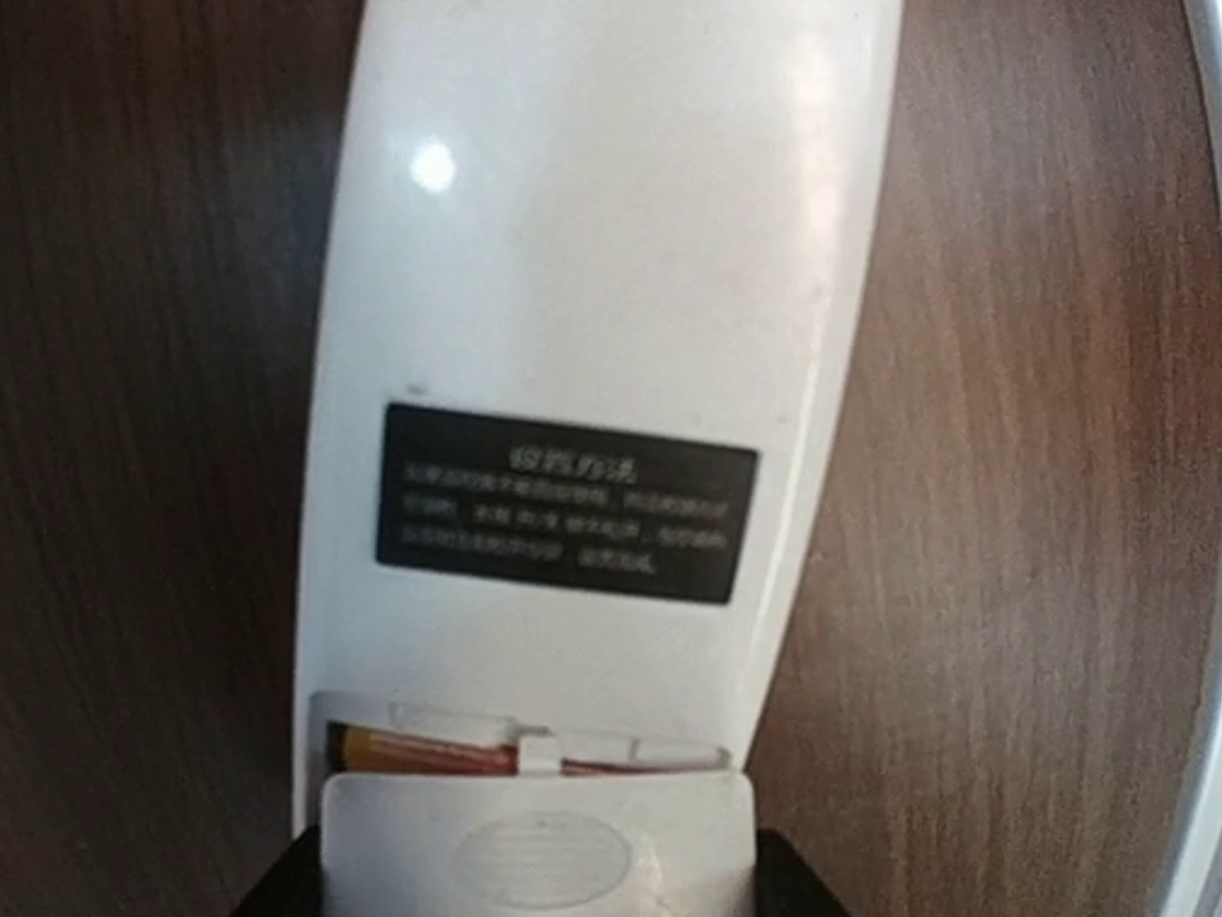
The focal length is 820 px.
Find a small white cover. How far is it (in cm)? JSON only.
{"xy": [535, 862], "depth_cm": 7.9}
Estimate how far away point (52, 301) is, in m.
0.10
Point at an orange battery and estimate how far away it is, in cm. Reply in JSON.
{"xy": [427, 751], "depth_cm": 8.6}
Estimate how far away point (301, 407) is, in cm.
9.8
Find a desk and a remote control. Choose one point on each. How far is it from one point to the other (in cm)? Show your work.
Desk: pixel (27, 451), depth ≈ 10.0 cm
Remote control: pixel (584, 209), depth ≈ 7.3 cm
Difference in the image plane ≈ 7.9 cm
Depth difference = 10.0 - 7.3 = 2.7 cm
Straight-line distance = sqrt(difference in the image plane^2 + depth difference^2) = sqrt(7.9^2 + 2.7^2) = 8.3 cm
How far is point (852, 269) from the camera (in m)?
0.07
